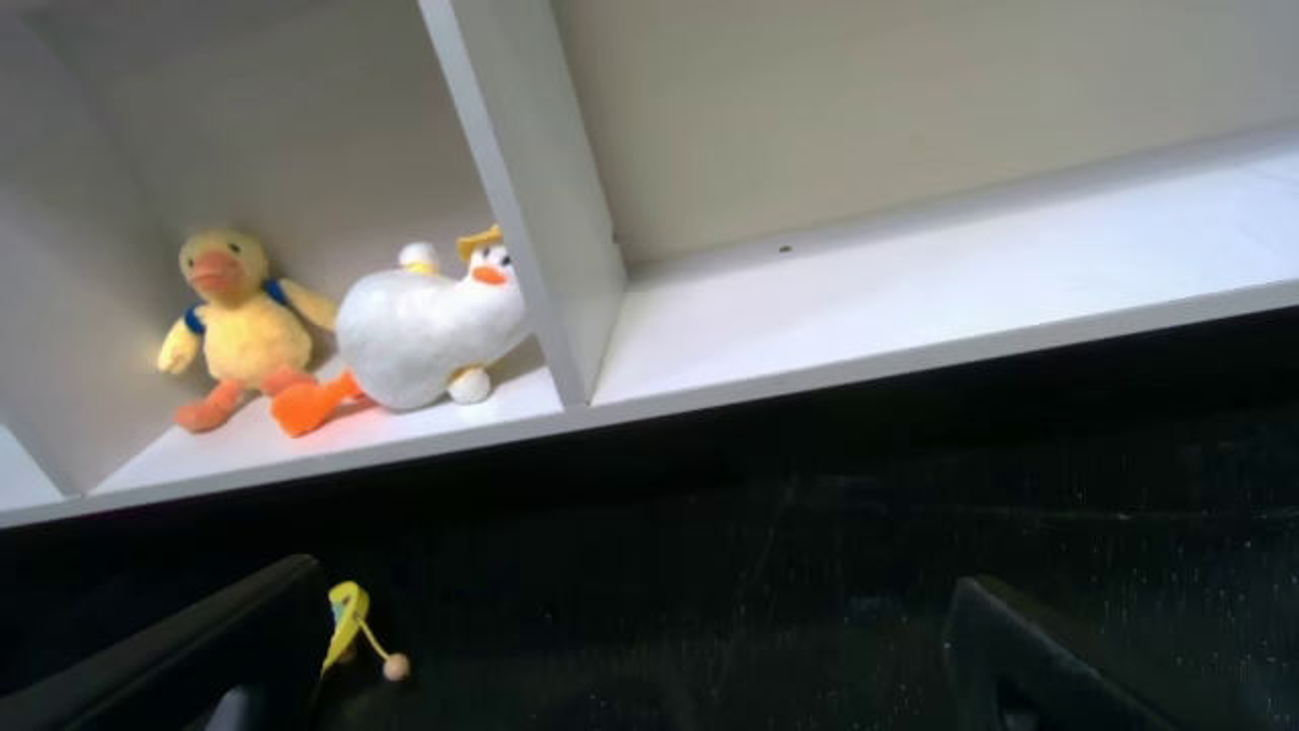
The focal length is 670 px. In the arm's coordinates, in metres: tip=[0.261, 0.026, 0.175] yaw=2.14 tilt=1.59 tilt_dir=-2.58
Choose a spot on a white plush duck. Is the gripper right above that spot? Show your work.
White plush duck: pixel (417, 334)
Where the gripper would land: below the image
Error right in the image ≈ -0.136 m
Error up in the image ≈ 0.236 m
Image right, in the arm's axes = (cos(yaw), sin(yaw)) = (cos(2.14), sin(2.14)) = (-0.539, 0.842)
Image up, in the arm's axes = (-sin(yaw), cos(yaw)) = (-0.842, -0.539)
Move = error right × image right + error up × image up = -0.136 × (-0.539, 0.842) + 0.236 × (-0.842, -0.539) = (-0.125, -0.242) m
Target = tip + move = (0.261, 0.026) + (-0.125, -0.242) = (0.136, -0.216) m
Length of the move = √((-0.125)² + (-0.242)²) = 0.272 m
Lined up (within 0.02 m)? 0.272 ≥ 0.02, so no
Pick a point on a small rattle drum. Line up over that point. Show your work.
Small rattle drum: pixel (350, 622)
Where the gripper would land: below the image
Error right in the image ≈ -0.199 m
Error up in the image ≈ 0.160 m
Image right, in the arm's axes = (cos(yaw), sin(yaw)) = (cos(2.14), sin(2.14)) = (-0.539, 0.842)
Image up, in the arm's axes = (-sin(yaw), cos(yaw)) = (-0.842, -0.539)
Move = error right × image right + error up × image up = -0.199 × (-0.539, 0.842) + 0.160 × (-0.842, -0.539) = (-0.027, -0.254) m
Target = tip + move = (0.261, 0.026) + (-0.027, -0.254) = (0.234, -0.228) m
Length of the move = √((-0.027)² + (-0.254)²) = 0.255 m
Lined up already (within 0.02 m)? 0.255 ≥ 0.02, so no
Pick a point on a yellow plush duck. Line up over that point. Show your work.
Yellow plush duck: pixel (226, 323)
Where the gripper would land: below the image
Error right in the image ≈ -0.295 m
Error up in the image ≈ 0.316 m
Image right, in the arm's axes = (cos(yaw), sin(yaw)) = (cos(2.14), sin(2.14)) = (-0.539, 0.842)
Image up, in the arm's axes = (-sin(yaw), cos(yaw)) = (-0.842, -0.539)
Move = error right × image right + error up × image up = -0.295 × (-0.539, 0.842) + 0.316 × (-0.842, -0.539) = (-0.107, -0.419) m
Target = tip + move = (0.261, 0.026) + (-0.107, -0.419) = (0.154, -0.393) m
Length of the move = √((-0.107)² + (-0.419)²) = 0.432 m
Lined up already (within 0.02 m)? 0.432 ≥ 0.02, so no
